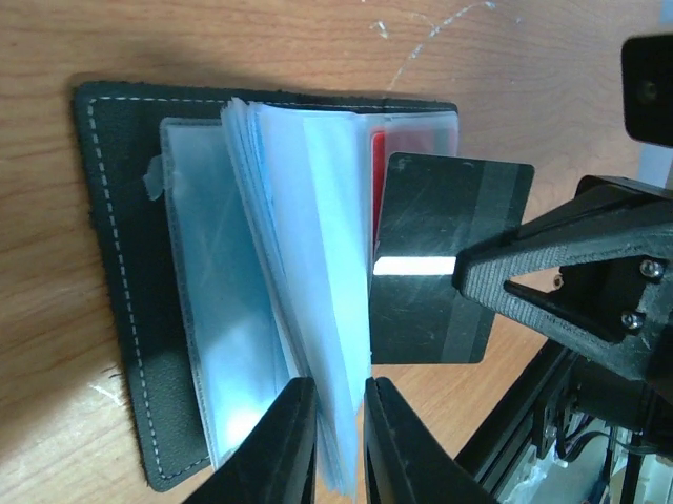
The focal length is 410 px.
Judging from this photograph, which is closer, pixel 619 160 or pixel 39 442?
pixel 39 442

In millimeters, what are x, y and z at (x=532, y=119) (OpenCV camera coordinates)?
(128, -86, 263)

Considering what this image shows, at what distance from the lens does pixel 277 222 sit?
10.8 cm

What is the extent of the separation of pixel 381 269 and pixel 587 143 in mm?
313

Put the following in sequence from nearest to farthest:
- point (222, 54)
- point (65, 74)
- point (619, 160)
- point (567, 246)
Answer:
1. point (65, 74)
2. point (222, 54)
3. point (567, 246)
4. point (619, 160)

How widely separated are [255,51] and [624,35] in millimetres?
435

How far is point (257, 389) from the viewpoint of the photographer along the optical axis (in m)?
0.123

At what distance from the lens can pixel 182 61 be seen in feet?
0.329

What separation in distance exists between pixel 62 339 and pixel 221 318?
0.037 metres

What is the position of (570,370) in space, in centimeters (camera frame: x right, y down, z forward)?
(23.6, 11.6, 40.5)

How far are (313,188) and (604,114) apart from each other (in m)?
0.389

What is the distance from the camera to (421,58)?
169mm

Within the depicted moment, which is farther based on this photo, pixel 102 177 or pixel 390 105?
pixel 390 105

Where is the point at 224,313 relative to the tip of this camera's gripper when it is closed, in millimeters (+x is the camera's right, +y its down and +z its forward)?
(-31, -18, 18)

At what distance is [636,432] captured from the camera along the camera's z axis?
0.377 metres

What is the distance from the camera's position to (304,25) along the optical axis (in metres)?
0.124

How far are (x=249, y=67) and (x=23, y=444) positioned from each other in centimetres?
10.6

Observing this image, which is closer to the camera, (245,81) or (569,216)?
(245,81)

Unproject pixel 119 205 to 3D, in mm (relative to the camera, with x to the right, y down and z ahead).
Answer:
(-49, -11, 93)

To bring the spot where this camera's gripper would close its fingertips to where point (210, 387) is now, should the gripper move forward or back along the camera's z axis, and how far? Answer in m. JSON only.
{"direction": "forward", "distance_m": 0.020}

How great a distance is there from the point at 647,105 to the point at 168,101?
174 millimetres

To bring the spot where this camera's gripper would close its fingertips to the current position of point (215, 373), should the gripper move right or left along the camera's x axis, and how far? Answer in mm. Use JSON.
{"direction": "left", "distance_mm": 34}

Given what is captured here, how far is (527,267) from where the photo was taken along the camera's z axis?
5.83 inches

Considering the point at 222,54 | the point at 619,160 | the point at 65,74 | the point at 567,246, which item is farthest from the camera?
the point at 619,160

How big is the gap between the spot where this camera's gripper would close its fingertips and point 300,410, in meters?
0.020

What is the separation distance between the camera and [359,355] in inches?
5.78

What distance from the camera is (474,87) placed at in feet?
0.670
